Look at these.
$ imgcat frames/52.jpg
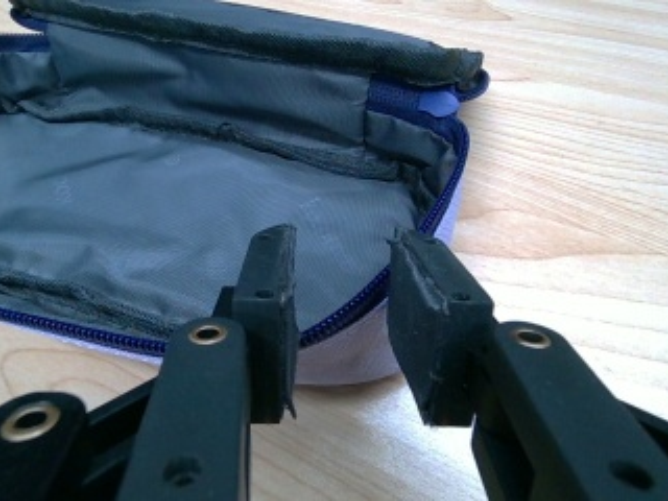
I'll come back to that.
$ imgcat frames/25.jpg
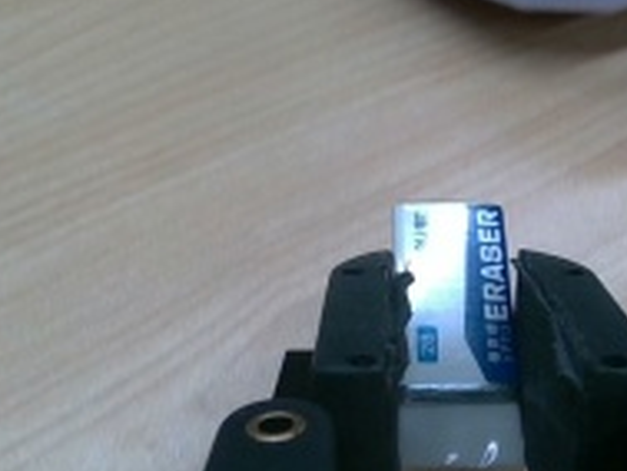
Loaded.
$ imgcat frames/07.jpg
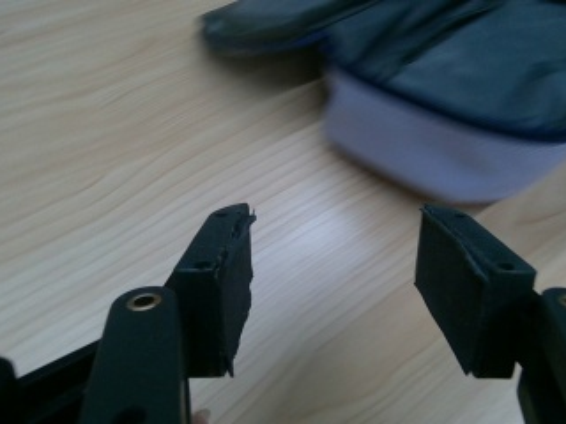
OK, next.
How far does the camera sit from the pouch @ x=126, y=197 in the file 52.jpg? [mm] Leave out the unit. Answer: 183
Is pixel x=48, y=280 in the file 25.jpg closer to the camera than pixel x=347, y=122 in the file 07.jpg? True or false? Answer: true
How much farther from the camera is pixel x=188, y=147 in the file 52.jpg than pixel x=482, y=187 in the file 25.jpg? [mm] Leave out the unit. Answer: 46
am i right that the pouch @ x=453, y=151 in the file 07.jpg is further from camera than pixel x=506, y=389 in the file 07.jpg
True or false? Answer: true
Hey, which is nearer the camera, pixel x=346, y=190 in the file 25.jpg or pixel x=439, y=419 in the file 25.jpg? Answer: pixel x=439, y=419 in the file 25.jpg
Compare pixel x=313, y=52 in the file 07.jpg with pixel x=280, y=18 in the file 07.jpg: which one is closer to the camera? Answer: pixel x=280, y=18 in the file 07.jpg
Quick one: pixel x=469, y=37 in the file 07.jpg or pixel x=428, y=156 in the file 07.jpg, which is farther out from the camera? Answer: pixel x=469, y=37 in the file 07.jpg
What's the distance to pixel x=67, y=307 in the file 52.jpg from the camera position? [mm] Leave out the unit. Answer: 150
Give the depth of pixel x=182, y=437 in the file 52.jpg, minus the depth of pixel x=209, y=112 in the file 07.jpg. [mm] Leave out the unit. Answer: -154
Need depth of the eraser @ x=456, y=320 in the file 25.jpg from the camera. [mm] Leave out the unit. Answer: 100
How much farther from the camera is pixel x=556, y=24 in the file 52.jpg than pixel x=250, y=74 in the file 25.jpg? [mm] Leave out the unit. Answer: 90
